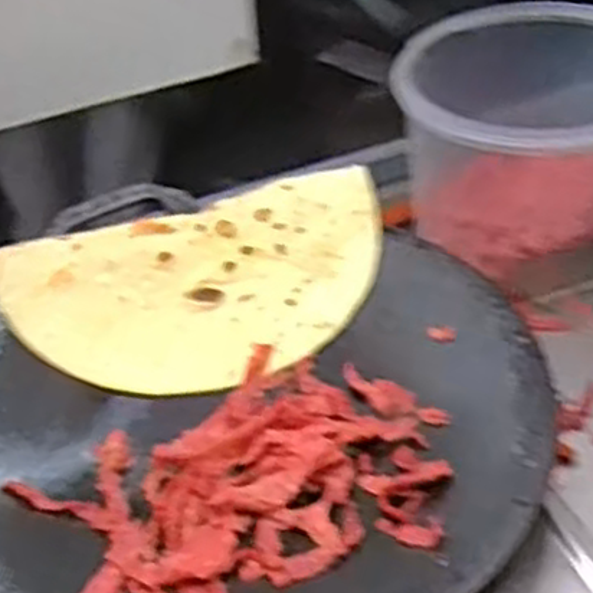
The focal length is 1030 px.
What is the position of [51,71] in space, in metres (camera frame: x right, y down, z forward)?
(-0.187, -0.172, 0.778)

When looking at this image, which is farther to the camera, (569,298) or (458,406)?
(569,298)

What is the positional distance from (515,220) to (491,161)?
7.2 centimetres

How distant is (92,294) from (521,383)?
26.7 centimetres

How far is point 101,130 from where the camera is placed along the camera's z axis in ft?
6.30

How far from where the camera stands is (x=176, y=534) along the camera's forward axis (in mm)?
516

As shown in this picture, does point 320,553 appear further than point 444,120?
No

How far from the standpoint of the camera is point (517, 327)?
1.959 feet

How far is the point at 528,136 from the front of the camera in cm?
75.3

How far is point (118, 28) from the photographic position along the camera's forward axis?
2.568 feet

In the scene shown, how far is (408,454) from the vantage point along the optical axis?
547 millimetres

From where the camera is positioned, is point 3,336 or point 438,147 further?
point 438,147

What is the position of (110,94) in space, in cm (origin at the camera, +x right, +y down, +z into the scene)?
(-14.9, -16.1, 81.6)

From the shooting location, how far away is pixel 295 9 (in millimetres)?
1852

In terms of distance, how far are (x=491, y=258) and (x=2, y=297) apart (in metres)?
0.40

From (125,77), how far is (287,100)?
1.14 m

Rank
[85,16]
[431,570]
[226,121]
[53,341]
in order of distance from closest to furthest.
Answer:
[431,570]
[53,341]
[85,16]
[226,121]

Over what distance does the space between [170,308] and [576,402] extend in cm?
29.4

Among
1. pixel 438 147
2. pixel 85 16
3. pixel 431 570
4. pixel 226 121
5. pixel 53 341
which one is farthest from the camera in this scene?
pixel 226 121

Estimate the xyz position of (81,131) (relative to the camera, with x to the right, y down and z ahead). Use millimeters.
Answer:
(-399, -305, 1892)

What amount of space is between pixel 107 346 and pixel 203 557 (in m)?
0.18

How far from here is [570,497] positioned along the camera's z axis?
660mm

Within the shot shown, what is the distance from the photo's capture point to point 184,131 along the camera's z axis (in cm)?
190.1
